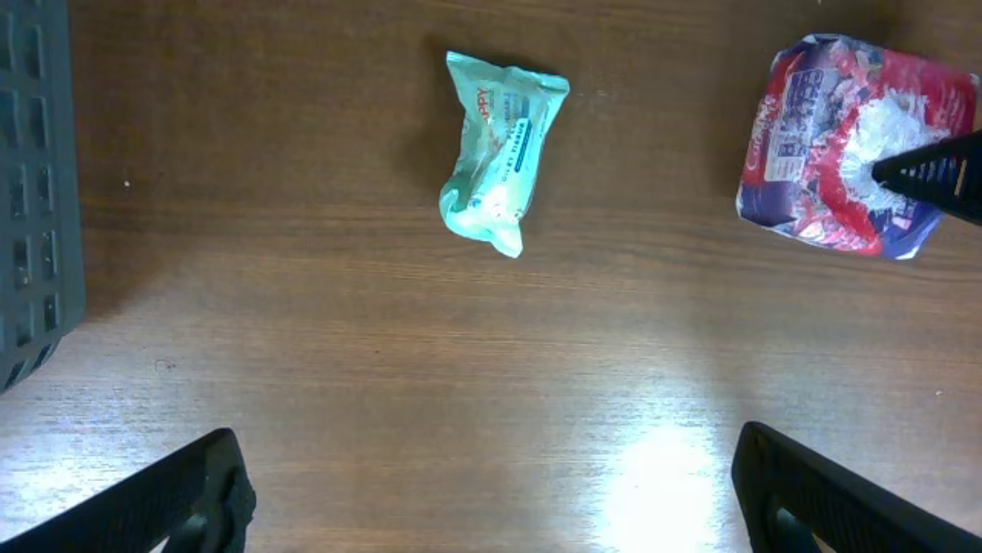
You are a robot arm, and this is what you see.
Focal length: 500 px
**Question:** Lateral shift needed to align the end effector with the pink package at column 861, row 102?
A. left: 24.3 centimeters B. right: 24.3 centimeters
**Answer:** B. right: 24.3 centimeters

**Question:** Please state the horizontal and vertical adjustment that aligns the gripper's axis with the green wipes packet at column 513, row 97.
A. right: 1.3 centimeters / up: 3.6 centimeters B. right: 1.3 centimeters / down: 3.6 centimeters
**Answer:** A. right: 1.3 centimeters / up: 3.6 centimeters

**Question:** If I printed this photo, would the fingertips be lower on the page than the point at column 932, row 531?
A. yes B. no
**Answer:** B. no

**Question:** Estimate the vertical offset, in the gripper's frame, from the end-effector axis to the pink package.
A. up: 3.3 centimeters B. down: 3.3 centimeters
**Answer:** A. up: 3.3 centimeters

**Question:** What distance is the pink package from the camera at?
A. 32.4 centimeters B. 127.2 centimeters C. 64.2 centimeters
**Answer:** A. 32.4 centimeters

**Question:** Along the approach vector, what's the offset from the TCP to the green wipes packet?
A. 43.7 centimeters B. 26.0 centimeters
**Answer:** B. 26.0 centimeters

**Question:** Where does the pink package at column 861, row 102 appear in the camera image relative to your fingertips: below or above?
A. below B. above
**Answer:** B. above

